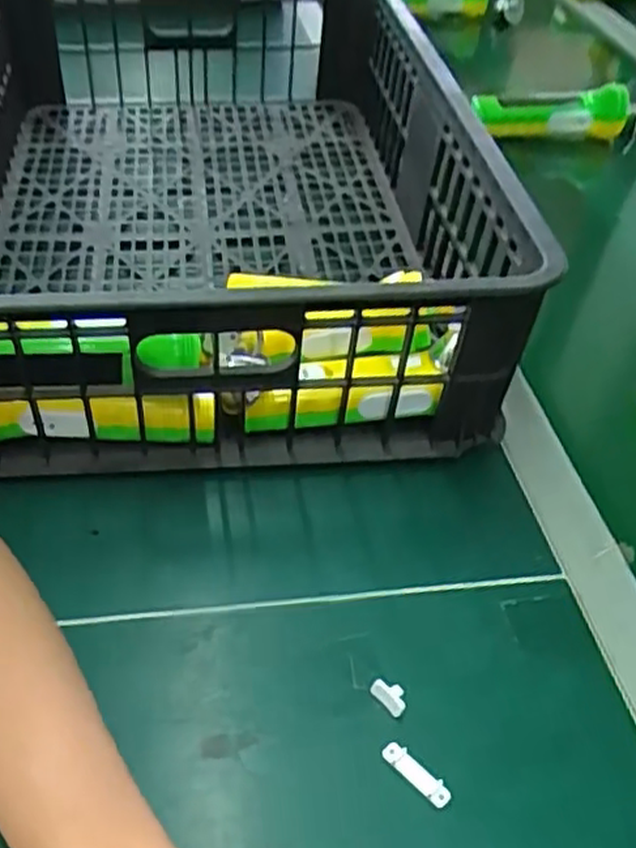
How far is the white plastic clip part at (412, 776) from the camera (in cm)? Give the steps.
Endpoints: (385, 746), (449, 803)
Actual size ≈ 4.2 cm
Size in the image = √((449 - 385)² + (803 - 746)²) = 86 px
Focal length ≈ 760 px
Depth = focal length × actual size / size in the image = 760 × 4.2 / 86 = 37.1 cm
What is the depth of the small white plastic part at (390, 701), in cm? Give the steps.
Endpoints: (373, 681), (404, 713)
Actual size ≈ 2.3 cm
Size in the image = √((404 - 373)² + (713 - 681)²) = 45 px
Depth = focal length × actual size / size in the image = 760 × 2.3 / 45 = 38.8 cm
